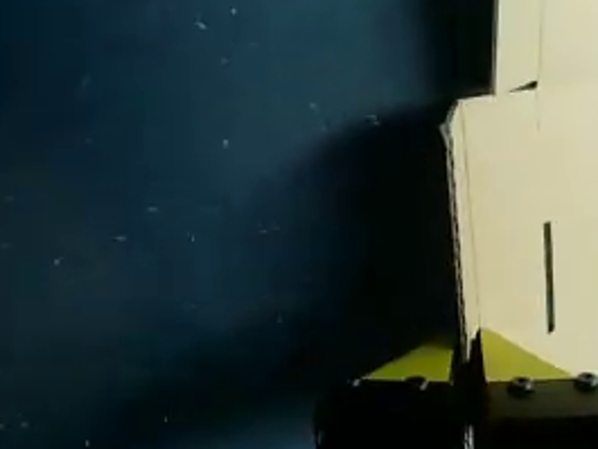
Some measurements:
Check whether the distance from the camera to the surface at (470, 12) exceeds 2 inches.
yep

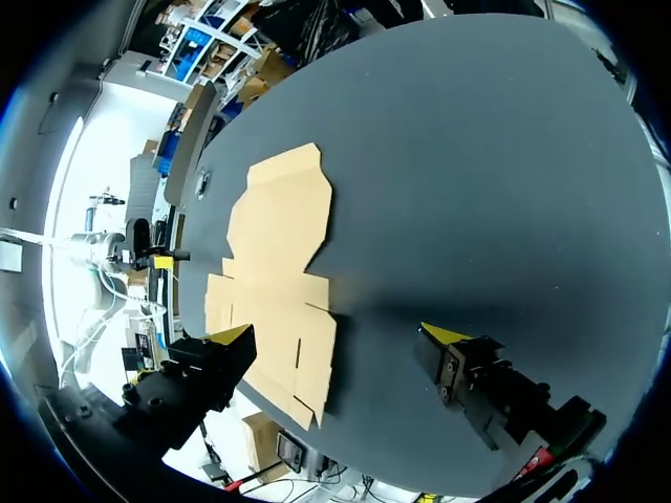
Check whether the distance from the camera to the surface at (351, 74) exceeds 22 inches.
nope

